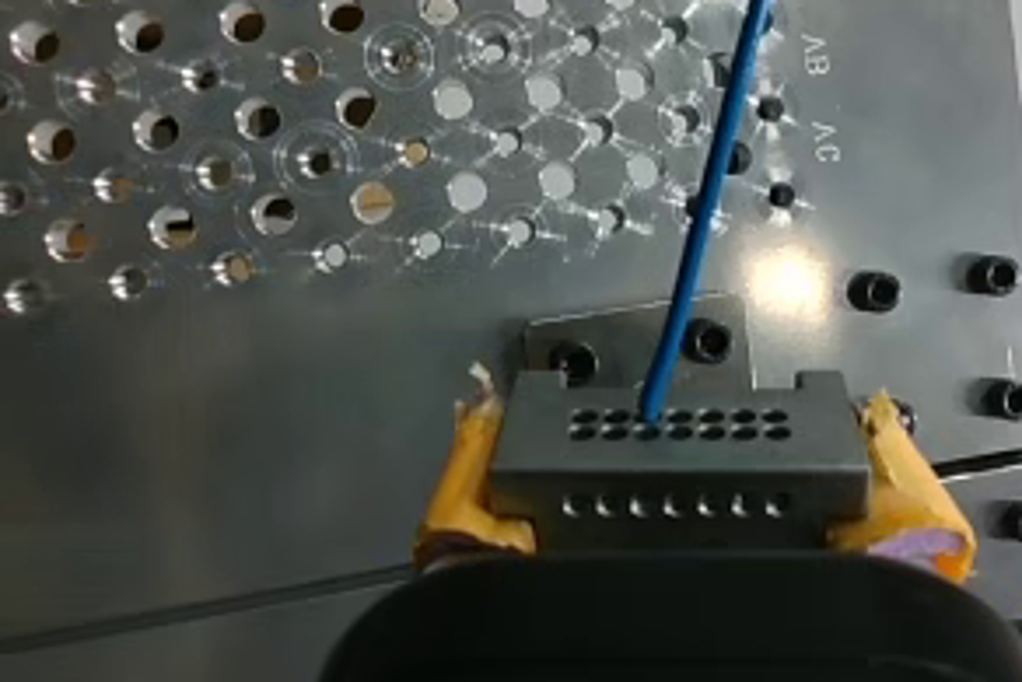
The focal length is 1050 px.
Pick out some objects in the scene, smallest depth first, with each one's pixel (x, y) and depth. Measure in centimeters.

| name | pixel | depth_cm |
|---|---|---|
| black hex socket screw | [575, 361] | 22.8 |
| metal bracket | [614, 347] | 22.9 |
| black hex socket screw | [708, 341] | 23.3 |
| black hex socket screw | [869, 292] | 24.3 |
| black hex socket screw | [992, 274] | 25.1 |

